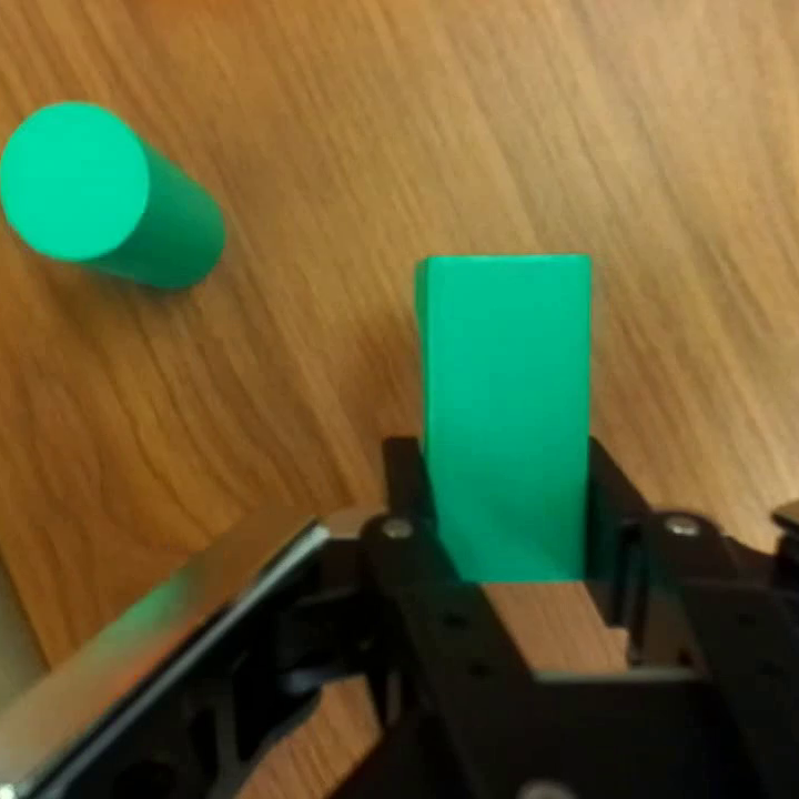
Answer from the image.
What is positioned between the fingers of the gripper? A green rectangular block.
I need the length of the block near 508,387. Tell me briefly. Roughly 6.2 cm.
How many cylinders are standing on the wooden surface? One cylinder.
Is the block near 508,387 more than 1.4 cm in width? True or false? true
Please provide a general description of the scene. A black mechanical gripper extends over a brown surface with a visible wood grain. Two green objects with simple geometric shapes are in view, one at the gripper and the other toward the upper left. The remainder of the visible surface is largely clear.
